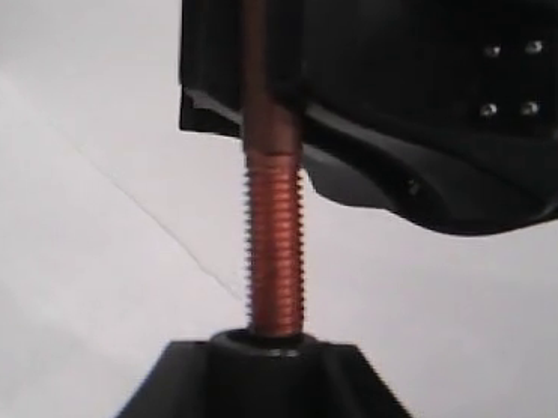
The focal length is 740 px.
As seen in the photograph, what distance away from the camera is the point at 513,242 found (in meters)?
0.683

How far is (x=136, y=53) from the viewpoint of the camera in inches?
28.57

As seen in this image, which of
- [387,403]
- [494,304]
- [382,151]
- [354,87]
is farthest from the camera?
[494,304]

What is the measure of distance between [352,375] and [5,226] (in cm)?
55.8

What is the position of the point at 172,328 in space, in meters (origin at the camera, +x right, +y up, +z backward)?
(-0.093, -0.104, -0.647)

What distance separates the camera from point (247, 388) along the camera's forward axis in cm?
10.4

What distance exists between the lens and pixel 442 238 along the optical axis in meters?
0.701

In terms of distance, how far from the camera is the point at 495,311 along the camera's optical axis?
70.4cm

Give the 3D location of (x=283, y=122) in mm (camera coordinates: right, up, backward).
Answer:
(1, 13, -111)

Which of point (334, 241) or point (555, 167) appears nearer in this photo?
point (555, 167)

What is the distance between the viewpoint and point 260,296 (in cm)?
11.0

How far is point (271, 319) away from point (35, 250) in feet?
1.768

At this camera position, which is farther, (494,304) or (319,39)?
(494,304)

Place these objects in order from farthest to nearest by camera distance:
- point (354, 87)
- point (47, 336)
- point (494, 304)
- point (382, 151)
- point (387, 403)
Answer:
1. point (494, 304)
2. point (47, 336)
3. point (382, 151)
4. point (354, 87)
5. point (387, 403)

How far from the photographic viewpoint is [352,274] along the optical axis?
2.411 feet

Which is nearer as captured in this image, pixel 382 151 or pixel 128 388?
pixel 382 151

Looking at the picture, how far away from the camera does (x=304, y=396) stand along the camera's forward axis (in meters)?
0.106

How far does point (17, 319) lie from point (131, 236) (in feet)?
0.647

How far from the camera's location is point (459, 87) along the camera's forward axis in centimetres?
13.8

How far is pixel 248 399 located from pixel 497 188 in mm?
72

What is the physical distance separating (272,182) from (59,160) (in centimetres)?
67.0

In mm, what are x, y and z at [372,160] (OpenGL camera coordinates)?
(20, 11, -160)

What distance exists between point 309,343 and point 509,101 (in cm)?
6.3
